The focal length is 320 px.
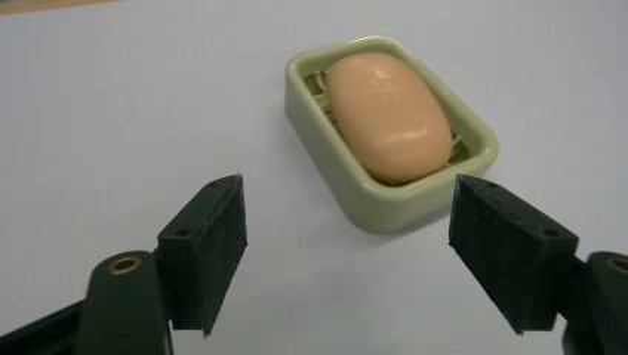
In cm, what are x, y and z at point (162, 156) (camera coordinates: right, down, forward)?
(-9.3, -1.3, 19.7)

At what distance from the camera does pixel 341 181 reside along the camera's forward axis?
168mm

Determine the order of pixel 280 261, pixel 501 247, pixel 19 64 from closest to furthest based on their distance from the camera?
pixel 501 247 < pixel 280 261 < pixel 19 64

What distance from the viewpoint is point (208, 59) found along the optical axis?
0.827ft

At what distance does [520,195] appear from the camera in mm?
187

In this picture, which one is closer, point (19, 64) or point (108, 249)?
point (108, 249)

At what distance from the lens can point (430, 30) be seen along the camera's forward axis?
11.23 inches

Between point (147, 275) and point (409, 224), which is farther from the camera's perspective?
point (409, 224)

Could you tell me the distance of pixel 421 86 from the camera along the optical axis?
18.6 cm

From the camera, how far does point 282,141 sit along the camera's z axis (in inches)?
8.12

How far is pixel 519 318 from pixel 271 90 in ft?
0.667

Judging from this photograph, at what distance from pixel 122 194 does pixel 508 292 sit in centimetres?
18.7

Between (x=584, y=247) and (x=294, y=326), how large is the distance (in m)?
0.157

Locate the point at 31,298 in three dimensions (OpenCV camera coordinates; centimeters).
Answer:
(-13.0, 5.6, 14.7)

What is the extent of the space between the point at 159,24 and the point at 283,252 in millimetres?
239

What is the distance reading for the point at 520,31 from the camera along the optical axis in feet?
0.948

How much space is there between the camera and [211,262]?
0.237ft

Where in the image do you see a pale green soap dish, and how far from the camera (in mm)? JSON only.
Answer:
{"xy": [385, 206], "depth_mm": 154}
